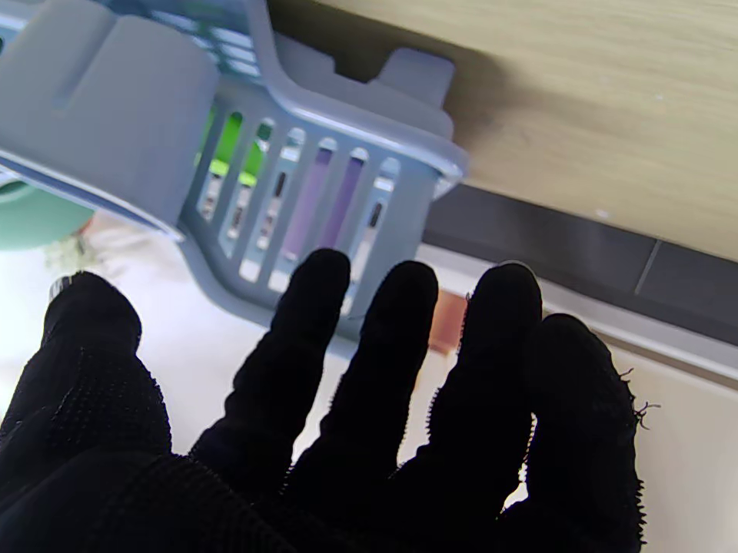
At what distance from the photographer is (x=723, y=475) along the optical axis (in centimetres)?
54.5

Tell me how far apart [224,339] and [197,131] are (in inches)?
21.39

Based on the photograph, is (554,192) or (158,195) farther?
(554,192)

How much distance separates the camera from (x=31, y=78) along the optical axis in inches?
7.58

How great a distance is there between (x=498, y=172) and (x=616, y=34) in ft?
0.898

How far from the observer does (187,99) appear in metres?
0.221

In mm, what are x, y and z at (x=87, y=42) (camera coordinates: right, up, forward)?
(-148, 124, 204)

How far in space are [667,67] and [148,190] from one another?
26.1 centimetres

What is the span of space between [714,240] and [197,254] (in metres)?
0.521

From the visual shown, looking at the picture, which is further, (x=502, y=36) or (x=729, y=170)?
(x=729, y=170)

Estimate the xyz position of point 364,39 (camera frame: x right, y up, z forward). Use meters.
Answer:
(-0.004, 0.153, 0.277)

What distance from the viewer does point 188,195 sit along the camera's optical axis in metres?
0.254

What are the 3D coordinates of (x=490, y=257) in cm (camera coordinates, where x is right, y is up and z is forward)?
(16.6, 2.6, 61.7)

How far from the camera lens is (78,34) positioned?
203mm

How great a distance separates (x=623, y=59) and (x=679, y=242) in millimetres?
395

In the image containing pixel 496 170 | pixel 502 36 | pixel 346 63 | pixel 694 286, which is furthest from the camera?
pixel 694 286

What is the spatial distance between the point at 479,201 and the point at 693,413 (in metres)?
0.362

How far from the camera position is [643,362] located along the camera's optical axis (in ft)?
1.885

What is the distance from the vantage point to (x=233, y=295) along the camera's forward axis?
0.825 feet

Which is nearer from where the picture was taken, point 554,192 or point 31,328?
point 554,192

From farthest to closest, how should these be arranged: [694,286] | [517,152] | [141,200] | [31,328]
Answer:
[31,328] → [694,286] → [517,152] → [141,200]

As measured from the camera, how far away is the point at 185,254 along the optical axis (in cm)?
24.9

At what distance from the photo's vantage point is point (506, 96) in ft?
0.986
